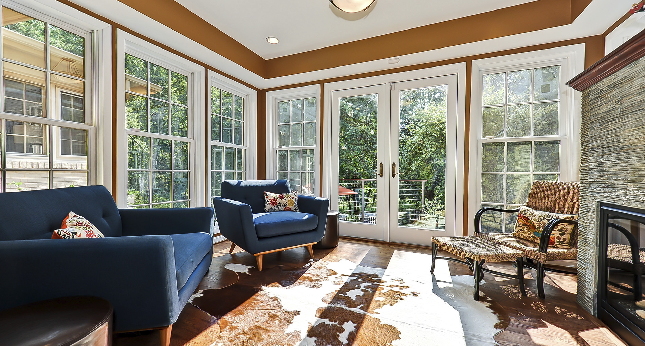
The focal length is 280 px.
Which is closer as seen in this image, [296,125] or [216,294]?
[216,294]

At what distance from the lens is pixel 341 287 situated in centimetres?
227

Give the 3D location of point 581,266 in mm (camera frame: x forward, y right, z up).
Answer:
(1972, 1823, -661)

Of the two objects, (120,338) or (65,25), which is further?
(65,25)

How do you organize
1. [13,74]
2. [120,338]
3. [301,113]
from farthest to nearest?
[301,113] > [13,74] > [120,338]

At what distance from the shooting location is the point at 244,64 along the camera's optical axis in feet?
12.0

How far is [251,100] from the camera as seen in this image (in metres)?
4.40

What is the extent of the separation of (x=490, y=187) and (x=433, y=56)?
5.35 ft

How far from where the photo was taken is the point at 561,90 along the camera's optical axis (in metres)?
2.89

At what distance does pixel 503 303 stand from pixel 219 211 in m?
2.64

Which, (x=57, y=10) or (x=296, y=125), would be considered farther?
(x=296, y=125)

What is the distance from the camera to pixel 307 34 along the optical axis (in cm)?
335

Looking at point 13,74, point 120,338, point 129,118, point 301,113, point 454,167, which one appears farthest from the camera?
point 301,113

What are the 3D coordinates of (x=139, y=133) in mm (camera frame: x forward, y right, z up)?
(2814, -1841, 401)

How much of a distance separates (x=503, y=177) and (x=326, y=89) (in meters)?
2.49

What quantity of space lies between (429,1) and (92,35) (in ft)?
10.1

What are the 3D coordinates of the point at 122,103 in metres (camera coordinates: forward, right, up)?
(2.61, -1.87, 0.64)

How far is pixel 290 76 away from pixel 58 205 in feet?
9.82

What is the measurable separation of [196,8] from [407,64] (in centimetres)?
244

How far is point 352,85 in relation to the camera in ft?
12.8

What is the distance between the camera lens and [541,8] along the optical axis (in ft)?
8.60

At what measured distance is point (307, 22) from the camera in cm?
309

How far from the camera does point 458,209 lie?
10.8 feet
